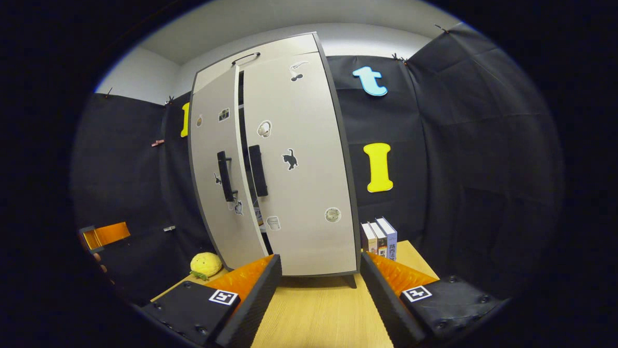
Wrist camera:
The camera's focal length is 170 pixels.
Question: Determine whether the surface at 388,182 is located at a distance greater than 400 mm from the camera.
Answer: yes

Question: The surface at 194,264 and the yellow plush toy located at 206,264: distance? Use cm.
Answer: around 7.7 cm

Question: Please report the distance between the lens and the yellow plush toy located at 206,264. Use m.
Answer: around 0.574 m

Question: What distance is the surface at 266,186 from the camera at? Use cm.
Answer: around 40.6 cm

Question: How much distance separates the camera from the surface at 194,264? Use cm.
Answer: around 55.7 cm

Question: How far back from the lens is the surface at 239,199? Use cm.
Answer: around 40.6 cm

